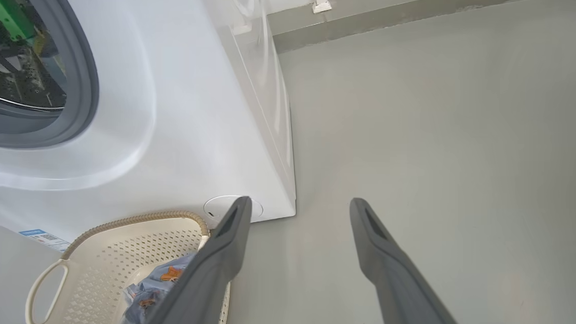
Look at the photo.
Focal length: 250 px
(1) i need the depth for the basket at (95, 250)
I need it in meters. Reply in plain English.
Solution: The distance between the lens and the basket at (95, 250) is 0.441 m.
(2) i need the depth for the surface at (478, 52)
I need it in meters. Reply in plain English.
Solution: The distance between the lens and the surface at (478, 52) is 0.674 m.
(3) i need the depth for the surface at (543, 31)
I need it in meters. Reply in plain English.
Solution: The distance between the lens and the surface at (543, 31) is 0.663 m.
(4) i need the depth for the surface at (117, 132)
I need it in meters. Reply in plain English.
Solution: The distance between the lens and the surface at (117, 132) is 0.323 m.
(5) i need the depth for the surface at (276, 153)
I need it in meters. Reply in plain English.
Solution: The distance between the lens and the surface at (276, 153) is 0.369 m.
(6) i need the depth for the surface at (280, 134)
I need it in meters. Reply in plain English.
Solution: The distance between the lens and the surface at (280, 134) is 0.437 m.
